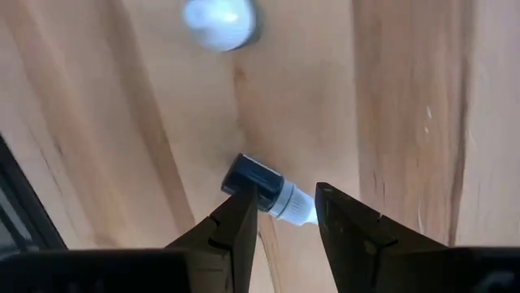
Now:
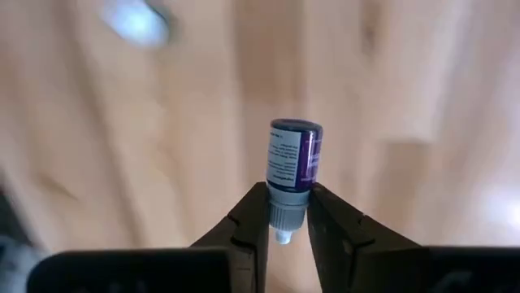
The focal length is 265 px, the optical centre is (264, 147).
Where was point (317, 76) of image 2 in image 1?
[501, 76]
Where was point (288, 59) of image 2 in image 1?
[450, 56]
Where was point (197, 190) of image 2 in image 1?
[301, 253]
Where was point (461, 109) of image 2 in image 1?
out of view
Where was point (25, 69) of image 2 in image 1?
[86, 118]
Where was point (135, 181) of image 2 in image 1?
hidden
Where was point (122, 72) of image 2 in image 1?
[198, 106]
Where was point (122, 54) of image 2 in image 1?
[197, 82]
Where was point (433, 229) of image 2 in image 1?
out of view
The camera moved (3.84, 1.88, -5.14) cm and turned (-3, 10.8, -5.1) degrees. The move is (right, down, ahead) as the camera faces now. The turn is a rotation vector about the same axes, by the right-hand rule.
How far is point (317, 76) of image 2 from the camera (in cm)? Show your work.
In image 1: (501, 76)
Lens distortion: small
Corrected for the turn = (501, 76) rotated by (3, -10.8, 5.1) degrees = (430, 88)
Disparity in x = 430 - 317 = 113 px
Pixels from centre = 430 - 264 = 166 px
Depth = (focal length * move right - pixels from centre * move ahead) / disparity = (265 * 3.84 - 166 * (-5.14)) / 113 = (1017.6 - (-853.24)) / 113 = 1870.84 / 113 = 16.6 cm
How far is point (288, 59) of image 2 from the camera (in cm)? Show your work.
In image 1: (450, 56)
Lens distortion: small
Corrected for the turn = (450, 56) rotated by (3, -10.8, 5.1) degrees = (393, 64)
Disparity in x = 393 - 288 = 105 px
Pixels from centre = 393 - 264 = 129 px
Depth = (focal length * move right - pixels from centre * move ahead) / disparity = (265 * 3.84 - 129 * (-5.14)) / 105 = (1017.6 - (-663.06)) / 105 = 1680.66 / 105 = 16.0 cm
